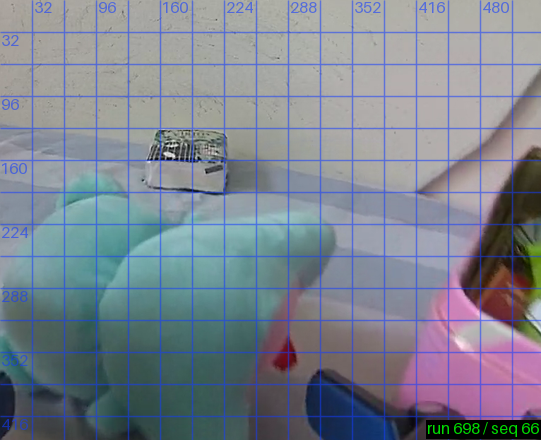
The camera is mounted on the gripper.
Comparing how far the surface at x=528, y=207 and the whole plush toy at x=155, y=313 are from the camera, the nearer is the whole plush toy at x=155, y=313.
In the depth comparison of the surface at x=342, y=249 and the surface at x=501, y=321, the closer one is the surface at x=501, y=321.
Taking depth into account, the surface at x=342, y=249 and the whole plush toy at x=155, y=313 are 18.7 cm apart.
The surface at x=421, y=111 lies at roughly 39.1 cm from the camera.
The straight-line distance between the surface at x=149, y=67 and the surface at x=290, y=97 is 11.4 cm.
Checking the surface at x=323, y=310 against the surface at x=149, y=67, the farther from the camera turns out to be the surface at x=149, y=67.
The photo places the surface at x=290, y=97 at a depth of 39.9 cm.
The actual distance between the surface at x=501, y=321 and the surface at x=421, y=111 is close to 22.9 cm.
